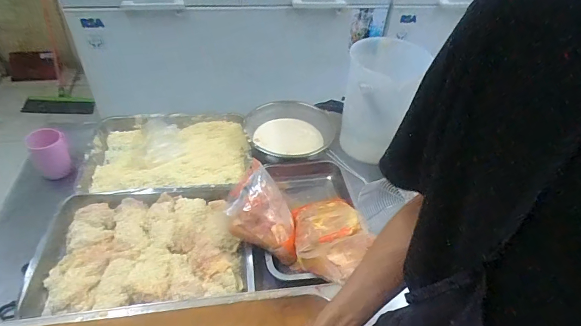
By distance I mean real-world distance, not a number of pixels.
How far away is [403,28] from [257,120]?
1216 mm

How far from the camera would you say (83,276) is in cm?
64.3

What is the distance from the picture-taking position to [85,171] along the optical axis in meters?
0.84

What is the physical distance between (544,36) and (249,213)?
20.36 inches

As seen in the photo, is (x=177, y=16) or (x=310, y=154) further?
(x=177, y=16)

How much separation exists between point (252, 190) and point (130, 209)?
0.884 feet

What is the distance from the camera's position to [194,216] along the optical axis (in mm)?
746

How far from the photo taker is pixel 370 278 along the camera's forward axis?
45.4cm

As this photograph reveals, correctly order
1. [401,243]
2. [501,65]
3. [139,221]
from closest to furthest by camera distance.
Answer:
[501,65] → [401,243] → [139,221]

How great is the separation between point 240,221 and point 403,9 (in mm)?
1579

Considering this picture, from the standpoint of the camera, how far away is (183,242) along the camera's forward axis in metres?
0.71

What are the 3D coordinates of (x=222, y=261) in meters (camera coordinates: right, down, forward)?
(-0.124, 0.180, 0.672)

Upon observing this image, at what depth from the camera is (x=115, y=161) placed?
2.957 feet

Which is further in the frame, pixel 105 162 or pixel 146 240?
pixel 105 162

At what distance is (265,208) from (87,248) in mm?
335

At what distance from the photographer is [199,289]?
0.64 meters

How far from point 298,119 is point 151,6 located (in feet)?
3.83

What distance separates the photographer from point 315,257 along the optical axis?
2.131ft

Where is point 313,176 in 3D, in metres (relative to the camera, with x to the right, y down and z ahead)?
(0.055, 0.034, 0.888)

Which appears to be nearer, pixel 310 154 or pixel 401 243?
pixel 401 243

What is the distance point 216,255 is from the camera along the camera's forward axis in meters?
0.68

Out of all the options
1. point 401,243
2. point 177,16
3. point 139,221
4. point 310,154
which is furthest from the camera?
point 177,16

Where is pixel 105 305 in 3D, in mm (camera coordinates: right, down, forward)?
(-307, 236, 606)
